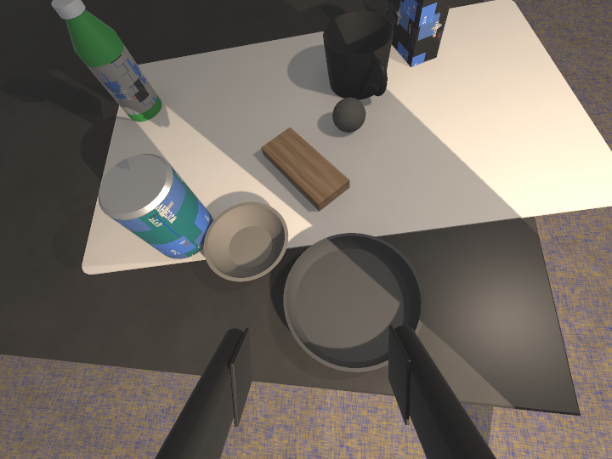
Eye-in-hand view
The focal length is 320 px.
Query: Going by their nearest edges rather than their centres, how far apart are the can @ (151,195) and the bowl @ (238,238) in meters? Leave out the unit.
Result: 0.004
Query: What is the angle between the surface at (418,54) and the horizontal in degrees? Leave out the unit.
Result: 90
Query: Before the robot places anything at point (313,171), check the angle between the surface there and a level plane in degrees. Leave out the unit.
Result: 0
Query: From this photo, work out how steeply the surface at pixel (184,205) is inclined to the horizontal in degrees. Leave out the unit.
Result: 90
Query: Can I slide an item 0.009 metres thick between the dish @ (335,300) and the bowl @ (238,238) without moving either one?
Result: Yep.
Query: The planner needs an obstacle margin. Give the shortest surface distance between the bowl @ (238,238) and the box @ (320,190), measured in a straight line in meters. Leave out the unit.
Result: 0.043
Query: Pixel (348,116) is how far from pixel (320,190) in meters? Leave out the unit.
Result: 0.105
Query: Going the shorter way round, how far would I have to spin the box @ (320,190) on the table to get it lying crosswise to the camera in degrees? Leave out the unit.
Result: 51
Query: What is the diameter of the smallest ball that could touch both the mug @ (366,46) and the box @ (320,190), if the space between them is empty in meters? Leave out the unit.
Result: 0.094
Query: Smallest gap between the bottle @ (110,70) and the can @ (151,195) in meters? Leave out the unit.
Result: 0.182
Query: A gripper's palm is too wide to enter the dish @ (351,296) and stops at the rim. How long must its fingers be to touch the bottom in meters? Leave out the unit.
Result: 0.021
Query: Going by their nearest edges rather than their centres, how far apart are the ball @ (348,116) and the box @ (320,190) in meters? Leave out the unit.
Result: 0.044
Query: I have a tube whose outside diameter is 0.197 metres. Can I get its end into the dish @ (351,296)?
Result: Nope.
